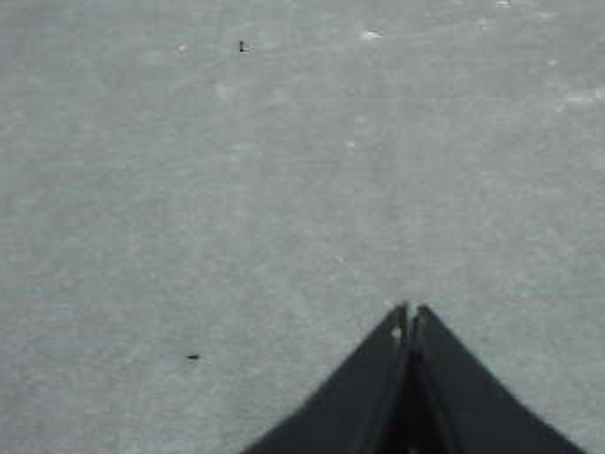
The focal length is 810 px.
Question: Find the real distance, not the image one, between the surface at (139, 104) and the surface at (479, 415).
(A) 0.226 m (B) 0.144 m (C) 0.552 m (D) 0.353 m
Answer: D

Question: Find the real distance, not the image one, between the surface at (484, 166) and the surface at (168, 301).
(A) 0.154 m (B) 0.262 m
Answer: A

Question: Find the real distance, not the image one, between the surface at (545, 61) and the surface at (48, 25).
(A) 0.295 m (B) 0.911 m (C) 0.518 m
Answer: A

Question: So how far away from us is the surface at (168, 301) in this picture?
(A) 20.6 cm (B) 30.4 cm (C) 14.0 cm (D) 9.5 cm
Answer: B

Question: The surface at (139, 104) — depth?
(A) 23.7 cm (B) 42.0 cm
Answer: B

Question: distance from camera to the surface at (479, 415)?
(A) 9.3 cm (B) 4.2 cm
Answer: A

